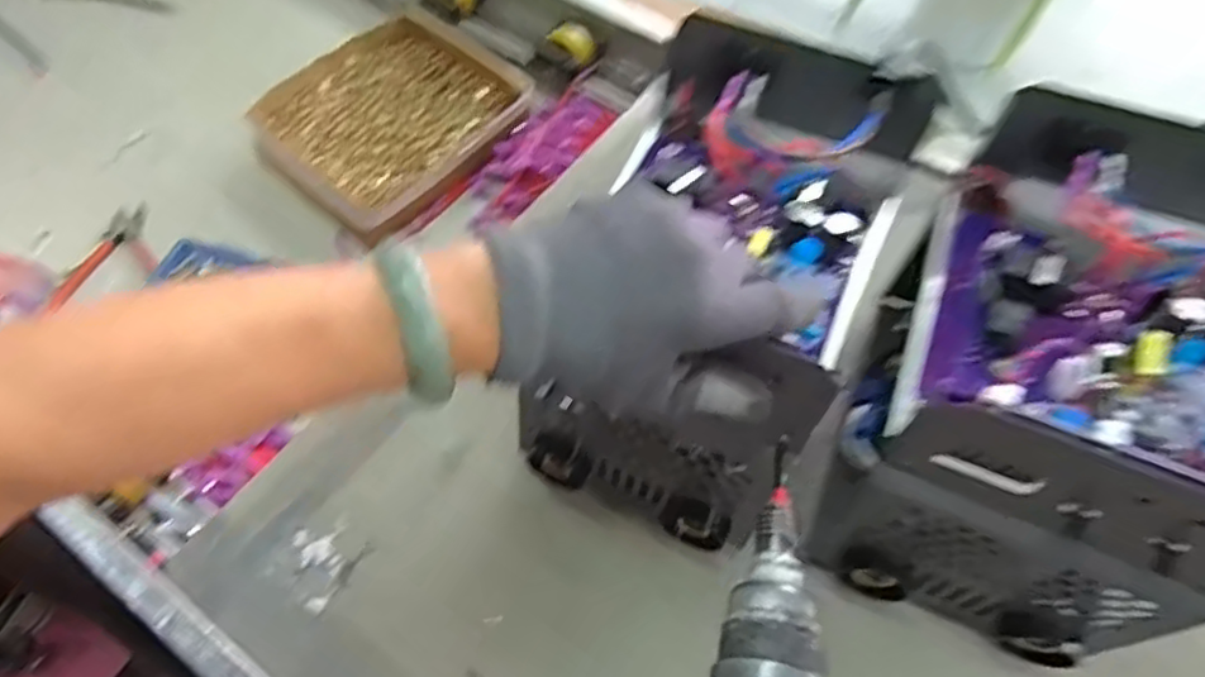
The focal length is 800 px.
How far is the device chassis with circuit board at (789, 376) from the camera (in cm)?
46.9
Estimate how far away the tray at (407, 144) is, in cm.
74.8
